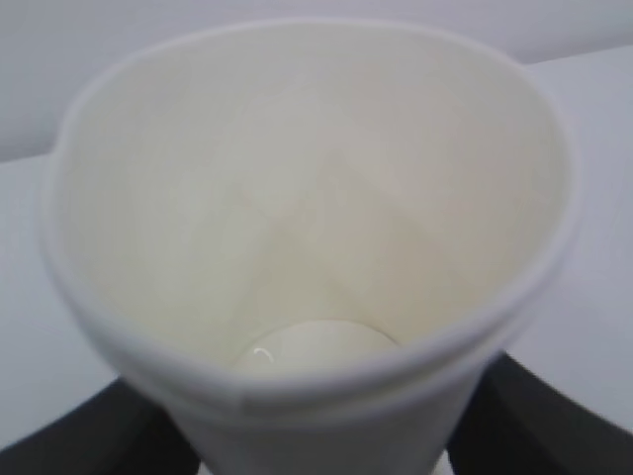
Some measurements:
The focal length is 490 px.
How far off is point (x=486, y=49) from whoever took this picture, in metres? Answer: Close to 0.343m.
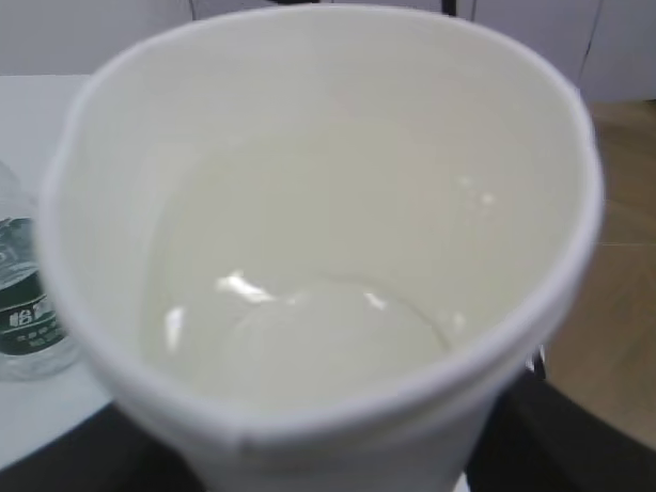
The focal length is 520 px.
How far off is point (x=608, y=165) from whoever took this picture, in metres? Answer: Close to 1.713m.
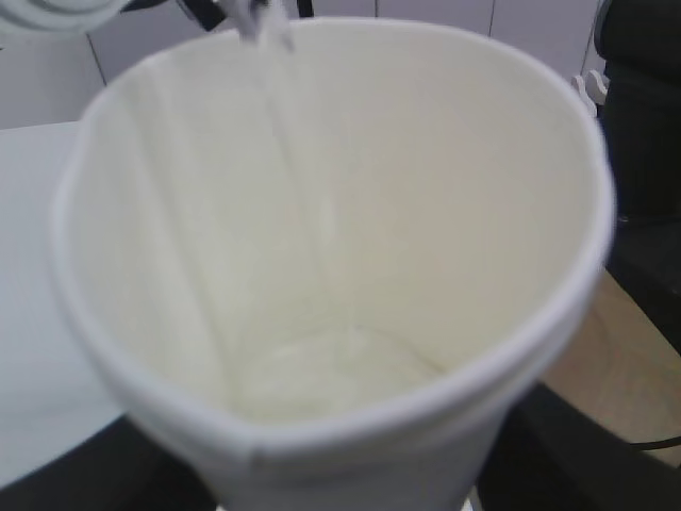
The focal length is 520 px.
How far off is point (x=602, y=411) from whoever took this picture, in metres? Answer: Close to 1.114m.
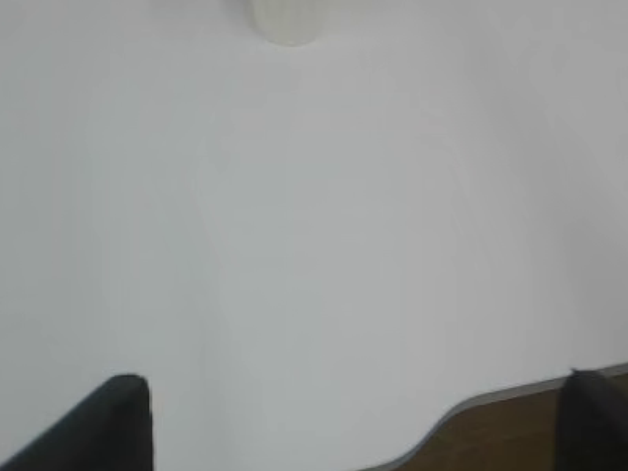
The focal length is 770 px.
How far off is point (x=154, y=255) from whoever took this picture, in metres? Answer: Close to 0.454m.
